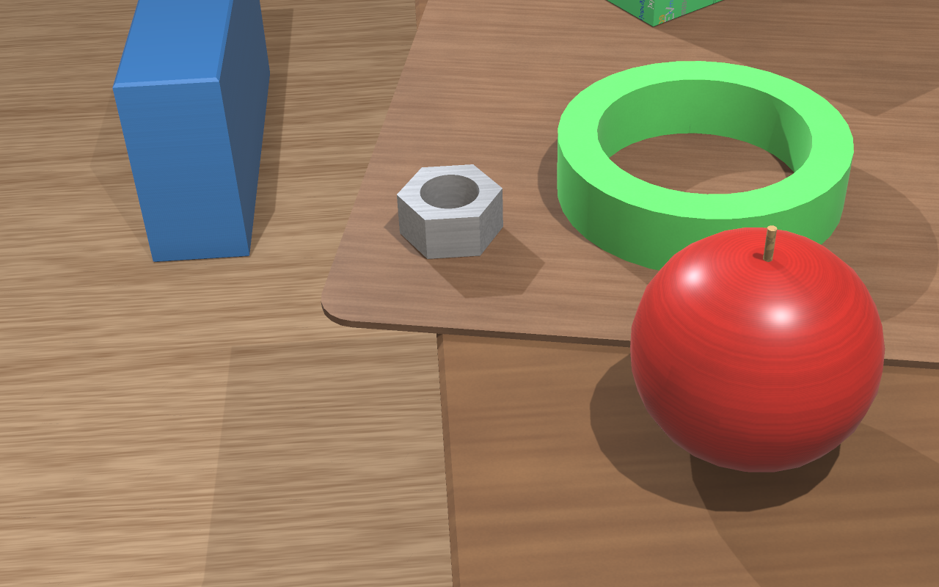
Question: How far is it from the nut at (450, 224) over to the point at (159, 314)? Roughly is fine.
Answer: Somewhere around 137 centimeters.

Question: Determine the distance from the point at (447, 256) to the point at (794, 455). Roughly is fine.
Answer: 15 centimeters

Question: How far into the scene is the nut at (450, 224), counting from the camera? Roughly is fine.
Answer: 44 centimeters from the camera.

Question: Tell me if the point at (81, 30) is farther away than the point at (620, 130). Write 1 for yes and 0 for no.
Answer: 1

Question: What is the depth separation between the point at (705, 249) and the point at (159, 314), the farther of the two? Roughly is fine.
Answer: 139 centimeters.

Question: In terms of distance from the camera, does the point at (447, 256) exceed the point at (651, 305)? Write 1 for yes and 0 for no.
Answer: 1

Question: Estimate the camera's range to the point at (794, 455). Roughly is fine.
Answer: It's about 35 centimeters away.

